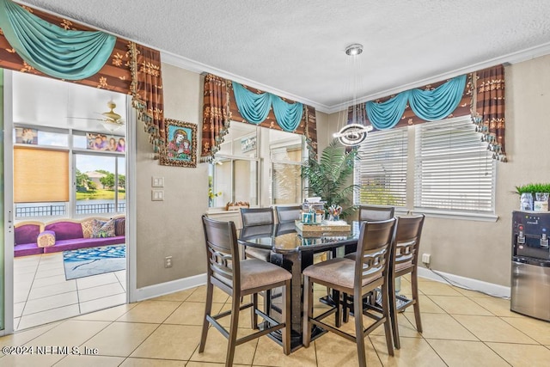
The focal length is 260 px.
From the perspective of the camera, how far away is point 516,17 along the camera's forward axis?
2.19 m

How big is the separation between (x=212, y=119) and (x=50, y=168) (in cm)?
486

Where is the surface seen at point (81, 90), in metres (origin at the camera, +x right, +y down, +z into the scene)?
(-2.79, -1.34, 3.71)

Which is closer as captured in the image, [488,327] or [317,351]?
[317,351]

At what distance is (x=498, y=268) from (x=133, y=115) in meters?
4.34

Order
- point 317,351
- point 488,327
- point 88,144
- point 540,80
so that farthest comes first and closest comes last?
point 88,144, point 540,80, point 488,327, point 317,351

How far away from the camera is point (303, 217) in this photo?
2.37m

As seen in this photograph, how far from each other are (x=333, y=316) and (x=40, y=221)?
240 inches

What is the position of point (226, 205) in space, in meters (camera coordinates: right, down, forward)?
(-0.69, 0.32, 3.67)

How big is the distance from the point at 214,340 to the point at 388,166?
3331mm

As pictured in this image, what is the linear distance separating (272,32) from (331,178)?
2.46 meters

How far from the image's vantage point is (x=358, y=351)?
1616 mm

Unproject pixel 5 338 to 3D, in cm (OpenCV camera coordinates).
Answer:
(-213, 122, 204)

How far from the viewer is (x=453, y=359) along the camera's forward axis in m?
1.82

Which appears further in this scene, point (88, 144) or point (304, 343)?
point (88, 144)

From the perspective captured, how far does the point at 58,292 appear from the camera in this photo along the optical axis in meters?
2.98

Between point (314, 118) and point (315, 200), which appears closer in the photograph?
point (315, 200)

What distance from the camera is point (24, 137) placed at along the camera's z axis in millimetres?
5395

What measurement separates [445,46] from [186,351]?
3.64m

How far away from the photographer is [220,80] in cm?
327

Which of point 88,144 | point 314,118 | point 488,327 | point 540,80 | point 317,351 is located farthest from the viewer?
point 88,144

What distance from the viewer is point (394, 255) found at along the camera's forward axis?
196 centimetres

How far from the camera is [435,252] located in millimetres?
3418
